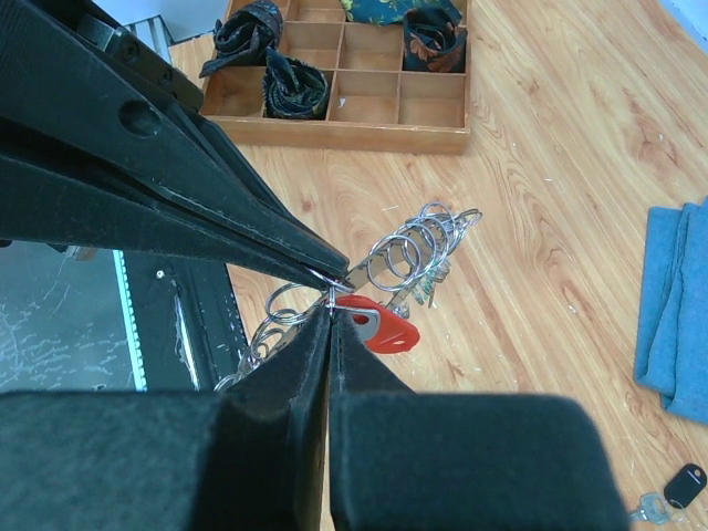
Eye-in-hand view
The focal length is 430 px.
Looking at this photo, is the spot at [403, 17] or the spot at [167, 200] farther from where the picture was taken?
spot at [403, 17]
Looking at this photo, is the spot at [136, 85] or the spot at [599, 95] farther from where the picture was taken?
spot at [599, 95]
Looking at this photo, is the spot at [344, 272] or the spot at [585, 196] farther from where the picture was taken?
spot at [585, 196]
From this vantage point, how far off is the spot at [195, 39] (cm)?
66.0
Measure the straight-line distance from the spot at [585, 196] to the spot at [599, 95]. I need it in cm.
16.0
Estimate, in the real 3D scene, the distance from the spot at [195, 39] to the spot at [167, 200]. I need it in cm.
66.7
